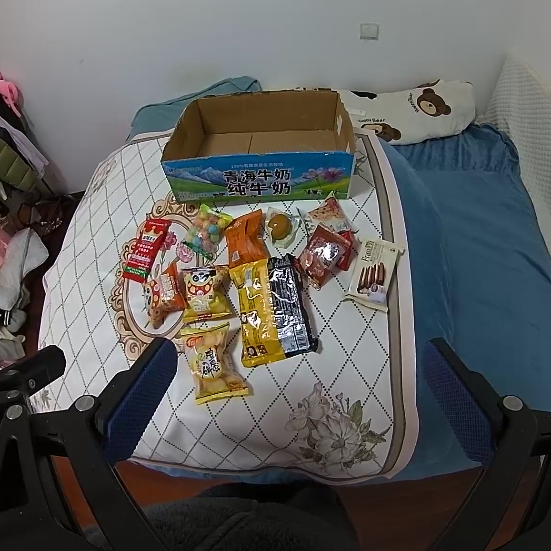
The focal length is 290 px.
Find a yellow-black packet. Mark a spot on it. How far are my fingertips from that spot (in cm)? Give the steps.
Where the fingertips would meet: pixel (305, 332), depth ≈ 12.9 cm
Yellow-black packet: pixel (272, 313), depth ≈ 44.7 cm
Ahead = object depth - fingertip depth = 44.7 - 12.9 = 31.8 cm
Right of the fingertips ≈ -4.9 cm
Down from the fingertips ≈ 6.0 cm
Distance = sqrt(ahead^2 + right^2 + down^2) = sqrt(31.8^2 + (-4.9)^2 + 6.0^2) = 32.7 cm
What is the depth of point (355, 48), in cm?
101.5
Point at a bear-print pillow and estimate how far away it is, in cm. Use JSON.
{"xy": [436, 109], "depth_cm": 106.3}
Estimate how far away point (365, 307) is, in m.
0.488
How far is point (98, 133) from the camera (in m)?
1.269
